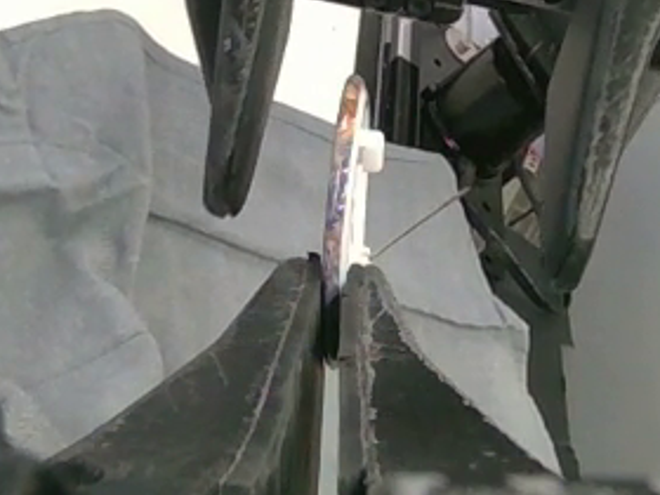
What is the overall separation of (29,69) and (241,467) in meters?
0.377

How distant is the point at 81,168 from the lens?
402 mm

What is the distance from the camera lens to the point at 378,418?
0.292ft

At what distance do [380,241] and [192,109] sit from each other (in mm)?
113

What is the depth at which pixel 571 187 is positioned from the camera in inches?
6.32

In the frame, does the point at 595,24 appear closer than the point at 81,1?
Yes

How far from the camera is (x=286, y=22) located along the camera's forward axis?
0.559 ft

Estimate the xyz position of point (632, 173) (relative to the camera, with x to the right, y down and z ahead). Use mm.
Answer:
(231, -57, 765)

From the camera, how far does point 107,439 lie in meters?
0.086

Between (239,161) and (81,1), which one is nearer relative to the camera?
(239,161)

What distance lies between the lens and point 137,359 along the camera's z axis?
37.9cm

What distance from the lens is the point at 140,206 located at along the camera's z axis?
0.411m

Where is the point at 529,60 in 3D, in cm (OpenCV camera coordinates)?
(10.7, -10.1, 53.8)

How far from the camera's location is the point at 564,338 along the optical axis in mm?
591

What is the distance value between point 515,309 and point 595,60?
1.371 feet

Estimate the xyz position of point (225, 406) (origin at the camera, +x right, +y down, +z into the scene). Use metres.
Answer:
(-0.009, 0.014, 0.092)

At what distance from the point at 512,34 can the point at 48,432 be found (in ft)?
1.300

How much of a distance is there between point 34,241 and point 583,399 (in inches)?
13.04

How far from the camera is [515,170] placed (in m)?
0.606

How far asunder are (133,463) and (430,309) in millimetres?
429
